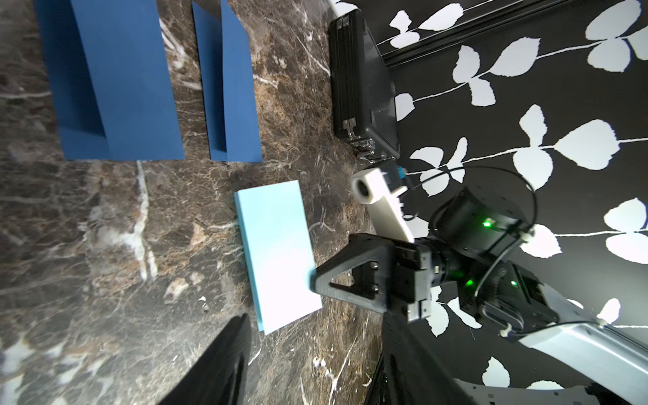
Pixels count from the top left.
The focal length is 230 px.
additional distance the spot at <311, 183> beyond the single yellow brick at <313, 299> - not visible
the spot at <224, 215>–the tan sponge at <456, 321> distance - not in view
paper pixel - <276, 251>
